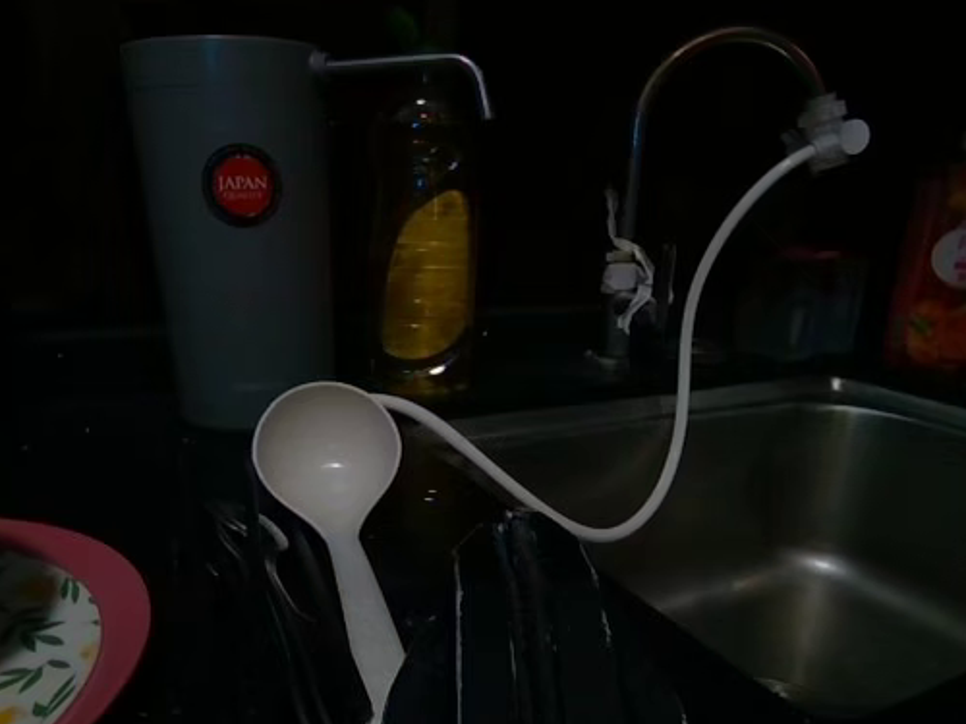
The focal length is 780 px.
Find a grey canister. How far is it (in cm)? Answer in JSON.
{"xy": [227, 109], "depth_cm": 44.8}
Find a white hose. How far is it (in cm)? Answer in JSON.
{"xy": [806, 155], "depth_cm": 62.8}
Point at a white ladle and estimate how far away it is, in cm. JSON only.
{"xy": [325, 446], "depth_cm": 38.8}
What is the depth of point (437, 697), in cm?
7.6
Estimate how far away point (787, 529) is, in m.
0.78
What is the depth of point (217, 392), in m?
0.51
